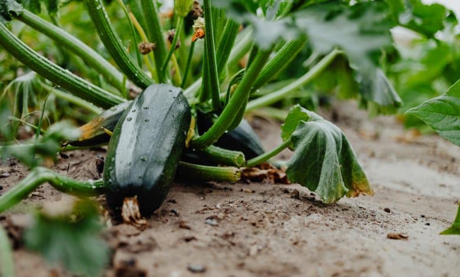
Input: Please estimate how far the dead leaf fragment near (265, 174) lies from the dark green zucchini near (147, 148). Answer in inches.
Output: About 10.7 in.
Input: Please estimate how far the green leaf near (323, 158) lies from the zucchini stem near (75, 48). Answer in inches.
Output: About 16.4 in.
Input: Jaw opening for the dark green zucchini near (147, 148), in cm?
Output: About 8.6 cm.
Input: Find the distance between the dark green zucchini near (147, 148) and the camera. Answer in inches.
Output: About 31.7 in.
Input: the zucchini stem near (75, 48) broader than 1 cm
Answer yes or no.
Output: Yes.
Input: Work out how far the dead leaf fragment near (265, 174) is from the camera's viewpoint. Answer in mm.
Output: About 1023 mm.
